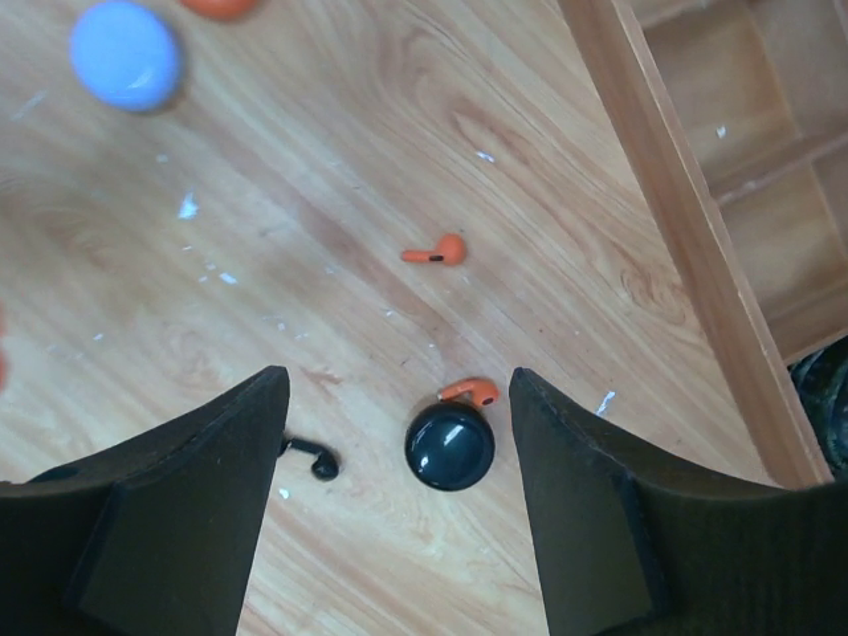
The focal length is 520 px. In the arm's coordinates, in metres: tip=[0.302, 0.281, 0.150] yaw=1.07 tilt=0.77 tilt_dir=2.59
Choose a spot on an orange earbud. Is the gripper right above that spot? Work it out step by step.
Orange earbud: pixel (484, 394)
Going straight down, the gripper lands at: (397, 325)
Offset right in the image ~ 0.047 m
Offset up in the image ~ -0.036 m
Image right, in the arm's axes = (cos(yaw), sin(yaw)) = (cos(1.07), sin(1.07)) = (0.480, 0.877)
Image up, in the arm's axes = (-sin(yaw), cos(yaw)) = (-0.877, 0.480)
Move = offset right * image right + offset up * image up = 0.047 * (0.480, 0.877) + (-0.036) * (-0.877, 0.480) = (0.054, 0.024) m
New position = tip + move = (0.302, 0.281) + (0.054, 0.024) = (0.356, 0.305) m
Length of the move = sqrt(0.054**2 + 0.024**2) = 0.059 m
Lined up (within 0.02 m)? 0.059 >= 0.02, so no
